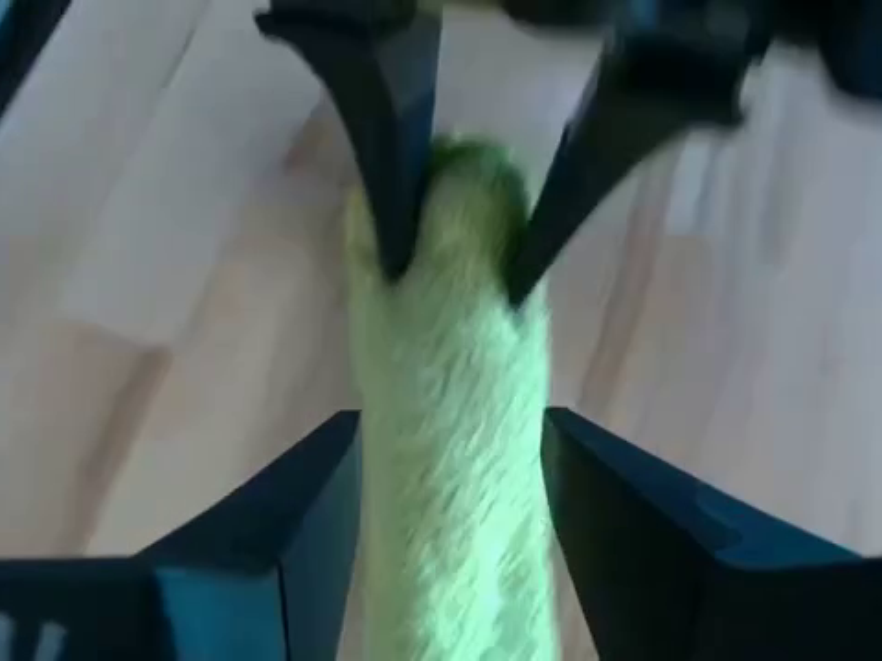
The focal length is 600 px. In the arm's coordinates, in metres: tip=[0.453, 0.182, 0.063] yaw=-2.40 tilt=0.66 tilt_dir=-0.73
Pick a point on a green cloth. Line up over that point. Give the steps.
Green cloth: at (451, 355)
Going straight down, the gripper lands at: (447, 456)
Gap right in the picture ≈ 0.002 m
Gap up in the picture ≈ 0.026 m
Picture right, in the arm's axes = (cos(yaw), sin(yaw)) = (cos(-2.40), sin(-2.40)) = (-0.737, -0.675)
Picture up, in the arm's axes = (-sin(yaw), cos(yaw)) = (0.675, -0.737)
Move = gap right × picture right + gap up × picture up = 0.002 × (-0.737, -0.675) + 0.026 × (0.675, -0.737) = (0.016, -0.021) m
Goal = tip + move = (0.453, 0.182) + (0.016, -0.021) = (0.469, 0.161) m
Distance to move = √(0.016² + (-0.021)²) = 0.026 m
Lined up to begin with (within 0.02 m)? 0.026 ≥ 0.02, so no
